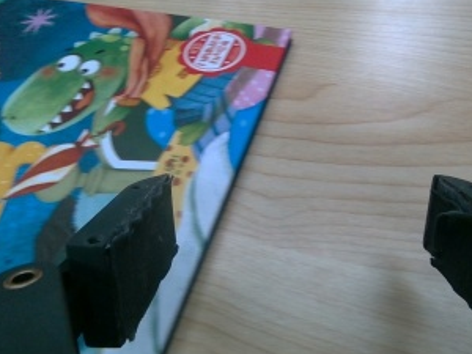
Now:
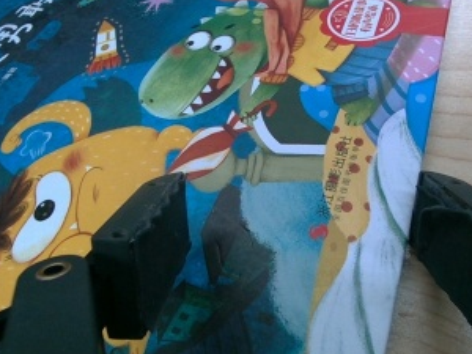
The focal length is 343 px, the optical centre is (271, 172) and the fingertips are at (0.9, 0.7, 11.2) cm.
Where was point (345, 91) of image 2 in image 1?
[184, 115]
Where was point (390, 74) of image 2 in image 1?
[224, 102]
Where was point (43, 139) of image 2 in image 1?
out of view
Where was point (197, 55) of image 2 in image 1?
[65, 77]
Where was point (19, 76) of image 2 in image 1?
out of view
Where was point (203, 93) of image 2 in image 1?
[63, 112]
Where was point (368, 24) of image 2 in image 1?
[218, 57]
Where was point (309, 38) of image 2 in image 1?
[165, 67]
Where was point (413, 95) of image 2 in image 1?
[238, 120]
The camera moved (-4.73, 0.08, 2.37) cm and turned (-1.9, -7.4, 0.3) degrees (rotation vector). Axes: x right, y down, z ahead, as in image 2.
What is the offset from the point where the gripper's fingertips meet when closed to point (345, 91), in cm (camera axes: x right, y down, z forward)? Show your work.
In image 1: (184, 115)
Lens distortion: small
Corrected for the turn = (184, 115) rotated by (1.9, 7.4, -0.3) degrees = (229, 105)
Parallax in x = 229 − 345 = -116 px
Pixels from centre = 229 − 271 = -42 px
Depth = (focal length × move right − pixels from centre × move ahead) / parallax = (343 × (-4.73) − (-42) × 2.37) / (-116) = (-1622.39 − (-99.54)) / (-116) = -1522.85 / (-116) = 13.1 cm
Right of the camera = (x − centre x) × depth / focal length = (345 − 271) × 13.1 / 343 = 2.8 cm
Down from the camera = (y − centre y) × depth / focal length = (91 − 172) × 13.1 / 343 = -3.1 cm
Offset = (right, down, depth) − fingertips = (2.8, -3.1, 13.1) − (0.9, 0.7, 11.2) = (1.9, -3.8, 1.9) cm
Would the fingertips close on that exact spot? no
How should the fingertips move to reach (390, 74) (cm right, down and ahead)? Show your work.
In image 1: (224, 102)
Lens distortion: small
Corrected for the turn = (224, 102) rotated by (1.9, 7.4, -0.3) degrees = (268, 91)
Parallax in x = 268 − 390 = -122 px
Pixels from centre = 268 − 271 = -3 px
Depth = (focal length × move right − pixels from centre × move ahead) / parallax = (343 × (-4.73) − (-3) × 2.37) / (-122) = (-1622.39 − (-7.11)) / (-122) = -1615.28 / (-122) = 13.2 cm
Right of the camera = (x − centre x) × depth / focal length = (390 − 271) × 13.2 / 343 = 4.6 cm
Down from the camera = (y − centre y) × depth / focal length = (74 − 172) × 13.2 / 343 = -3.8 cm
Offset = (right, down, depth) − fingertips = (4.6, -3.8, 13.2) − (0.9, 0.7, 11.2) = (3.7, -4.5, 2.0) cm
Would the fingertips close on that exact spot? no
